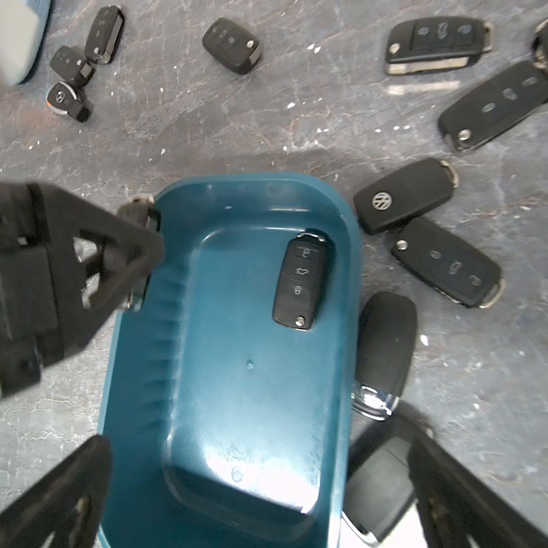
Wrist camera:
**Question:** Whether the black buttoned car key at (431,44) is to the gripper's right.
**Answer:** yep

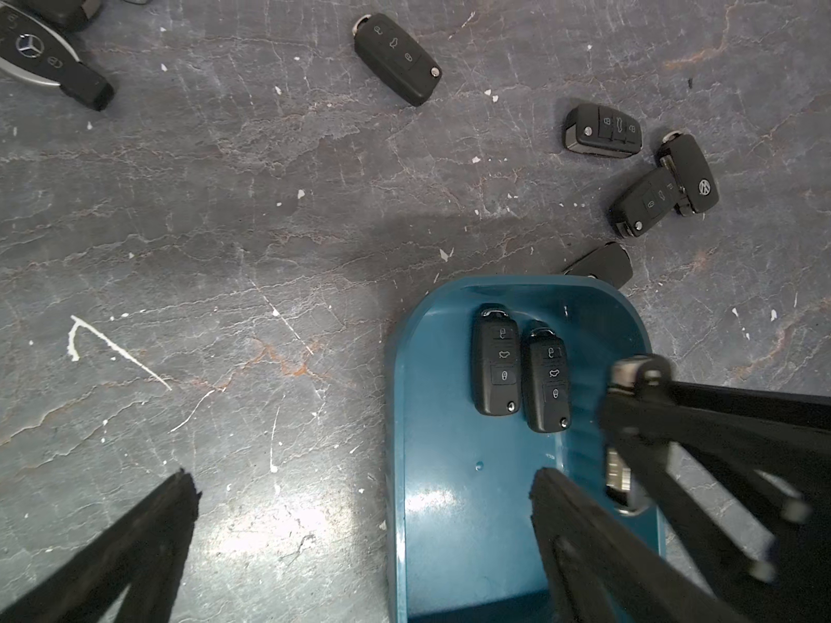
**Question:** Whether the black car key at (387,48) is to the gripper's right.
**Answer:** yep

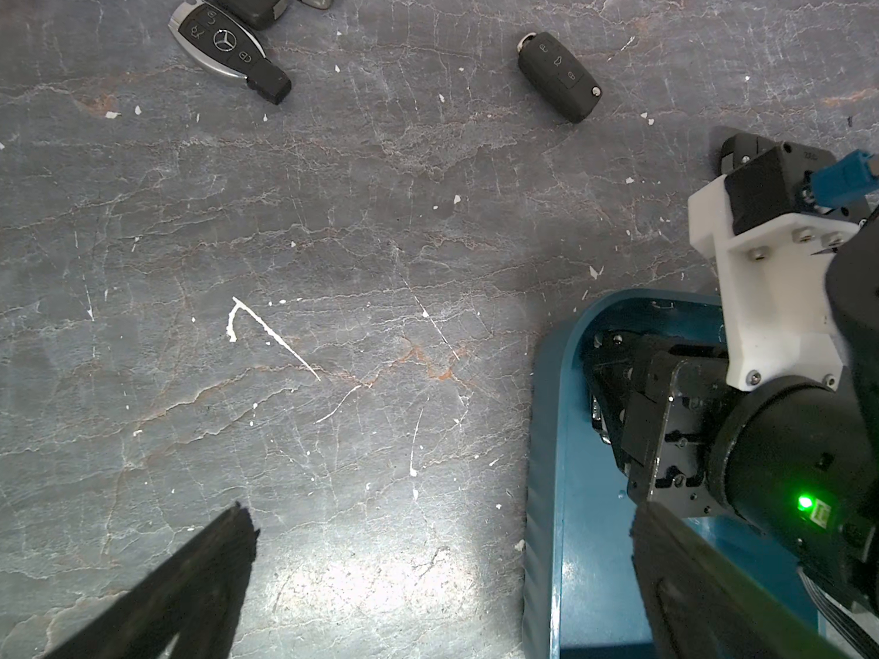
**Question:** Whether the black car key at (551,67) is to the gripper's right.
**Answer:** yep

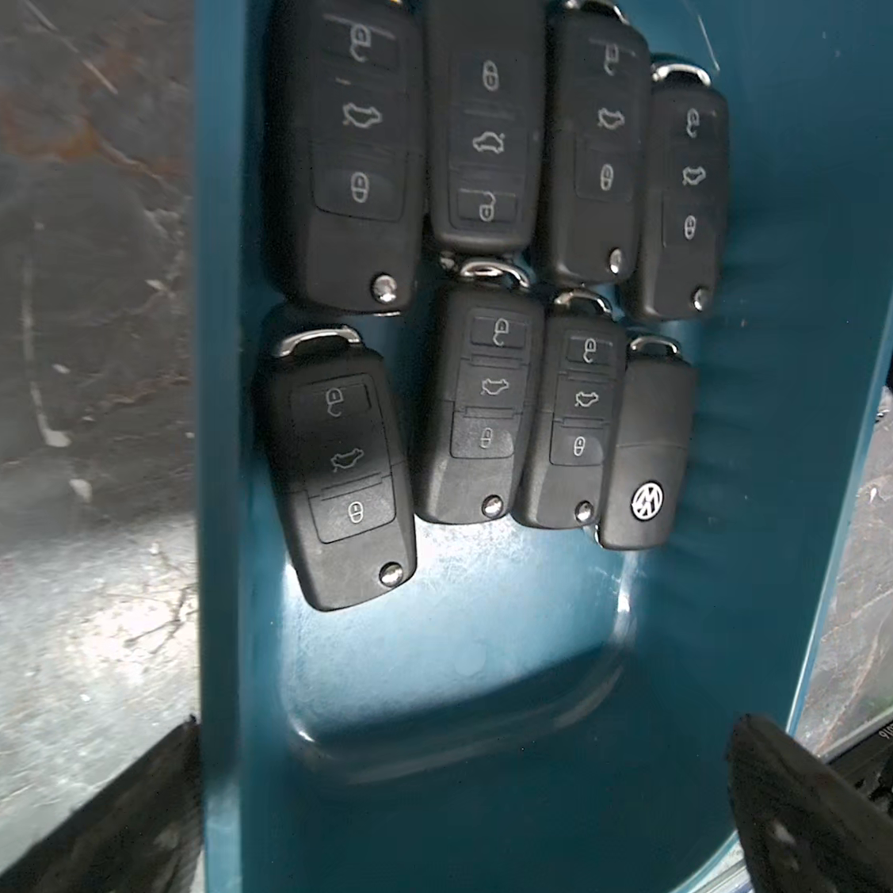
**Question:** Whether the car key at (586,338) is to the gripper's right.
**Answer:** yep

